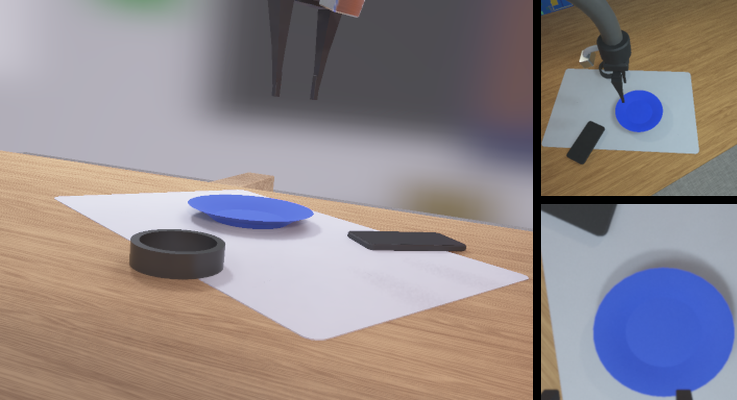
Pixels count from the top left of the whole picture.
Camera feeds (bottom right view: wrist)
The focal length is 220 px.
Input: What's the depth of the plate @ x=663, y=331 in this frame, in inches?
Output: 11.4
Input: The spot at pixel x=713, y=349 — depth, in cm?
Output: 28.1
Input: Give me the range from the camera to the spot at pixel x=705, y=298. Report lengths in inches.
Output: 10.3
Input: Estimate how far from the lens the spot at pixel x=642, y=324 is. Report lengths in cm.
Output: 29.0
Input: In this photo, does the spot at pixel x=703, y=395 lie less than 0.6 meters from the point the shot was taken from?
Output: Yep
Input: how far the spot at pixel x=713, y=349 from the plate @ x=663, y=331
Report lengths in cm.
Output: 6.9
